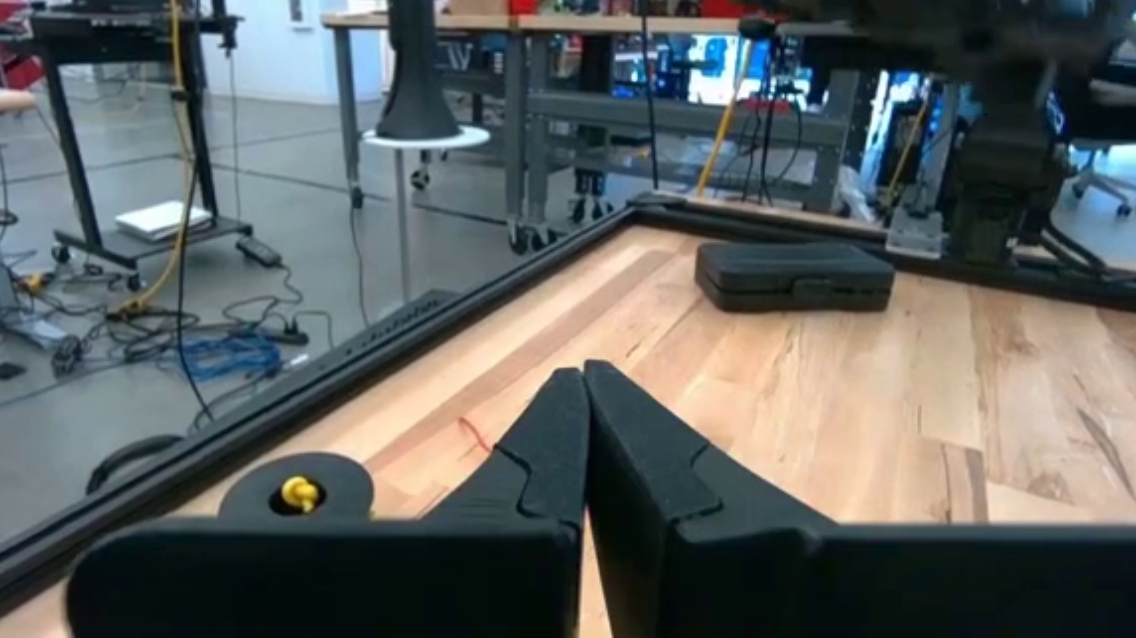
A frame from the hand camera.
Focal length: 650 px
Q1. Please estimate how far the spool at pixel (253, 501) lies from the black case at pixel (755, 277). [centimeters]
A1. approx 43.1cm

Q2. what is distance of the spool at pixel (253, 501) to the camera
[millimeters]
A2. Depth: 285mm.

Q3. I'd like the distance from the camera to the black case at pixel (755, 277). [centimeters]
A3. I'd estimate 55.5cm.

